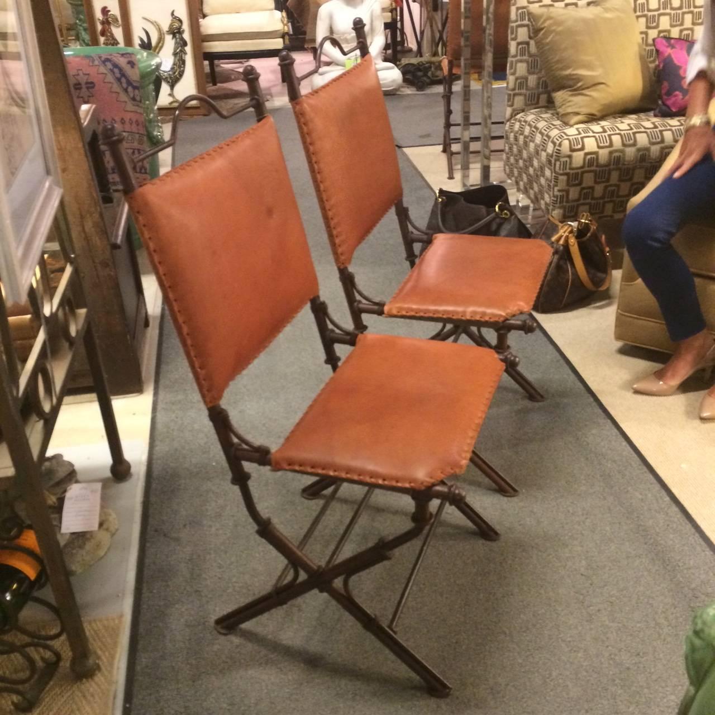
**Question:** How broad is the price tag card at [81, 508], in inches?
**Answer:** I'd say 3.1 in.

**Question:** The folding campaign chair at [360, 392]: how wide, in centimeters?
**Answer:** Around 53.0 cm, I'd say.

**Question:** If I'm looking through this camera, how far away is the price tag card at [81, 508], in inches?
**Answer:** It's roughly 101.5 in from the lens.

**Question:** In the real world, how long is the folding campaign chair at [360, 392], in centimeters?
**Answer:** Looks like 120.7 cm.

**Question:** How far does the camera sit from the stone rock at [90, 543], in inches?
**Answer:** The depth is 101.6 in.

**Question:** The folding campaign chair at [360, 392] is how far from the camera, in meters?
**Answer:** Around 2.338 m.

